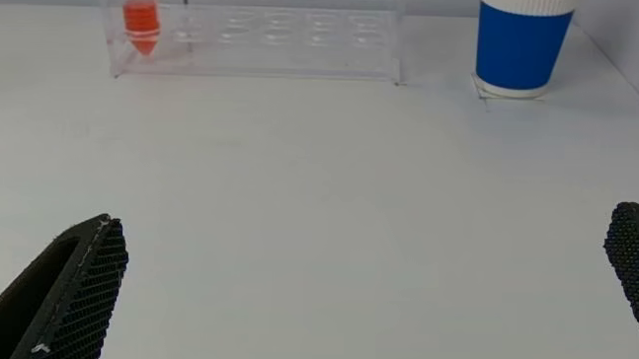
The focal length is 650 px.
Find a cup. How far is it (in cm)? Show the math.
Location: (524, 2)
Edges: (479, 24), (567, 29)
Apparent size = √((567 - 479)² + (29 - 24)²) = 88 px
Actual size ≈ 6.3 cm
Distance from the camera = focal length × actual size / apparent size = 650 × 6.3 / 88 = 46.5 cm
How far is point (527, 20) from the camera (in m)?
0.46
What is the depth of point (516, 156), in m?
0.43
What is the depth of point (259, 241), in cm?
35.6
